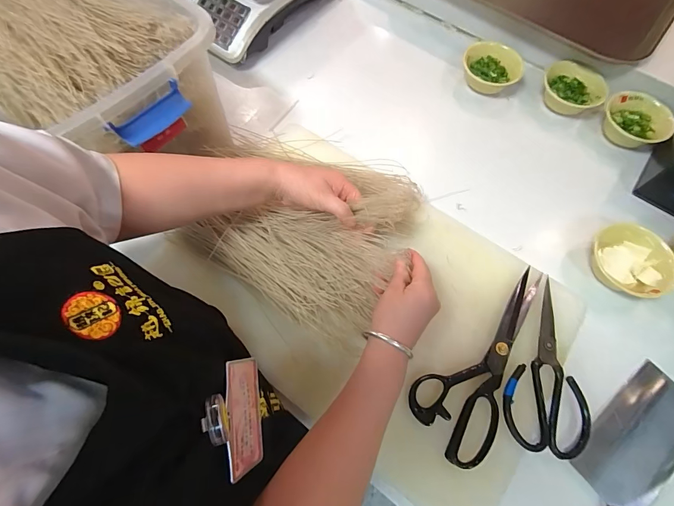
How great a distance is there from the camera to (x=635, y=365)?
453 mm

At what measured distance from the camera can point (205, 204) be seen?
15.69 inches

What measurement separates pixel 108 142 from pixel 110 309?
0.271m

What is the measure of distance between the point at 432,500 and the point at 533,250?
1.228ft

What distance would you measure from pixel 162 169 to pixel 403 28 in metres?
0.615

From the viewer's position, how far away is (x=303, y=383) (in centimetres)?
44.4

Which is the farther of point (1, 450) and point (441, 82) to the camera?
point (441, 82)

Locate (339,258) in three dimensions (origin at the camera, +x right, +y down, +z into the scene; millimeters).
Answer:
(3, 6, 455)

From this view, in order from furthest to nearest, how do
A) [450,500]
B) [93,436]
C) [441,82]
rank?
[441,82] > [450,500] > [93,436]

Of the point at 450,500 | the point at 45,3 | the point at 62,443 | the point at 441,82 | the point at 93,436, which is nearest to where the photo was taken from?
the point at 93,436

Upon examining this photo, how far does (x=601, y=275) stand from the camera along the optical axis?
1.613 ft

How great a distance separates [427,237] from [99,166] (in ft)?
1.335

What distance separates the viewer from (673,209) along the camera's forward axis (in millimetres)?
526

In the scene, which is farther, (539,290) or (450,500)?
(539,290)

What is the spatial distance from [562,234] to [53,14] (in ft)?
2.514

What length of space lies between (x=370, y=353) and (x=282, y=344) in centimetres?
15.0

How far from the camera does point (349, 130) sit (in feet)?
2.067

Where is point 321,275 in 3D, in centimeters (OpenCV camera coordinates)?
(-2.0, 2.9, 45.7)

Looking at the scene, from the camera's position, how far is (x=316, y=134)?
59.1 centimetres

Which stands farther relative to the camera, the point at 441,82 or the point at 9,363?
the point at 441,82

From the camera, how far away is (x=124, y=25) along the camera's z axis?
41.3 cm

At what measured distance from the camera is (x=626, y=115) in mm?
601

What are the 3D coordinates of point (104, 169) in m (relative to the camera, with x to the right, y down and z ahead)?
(-0.225, -0.081, 0.339)
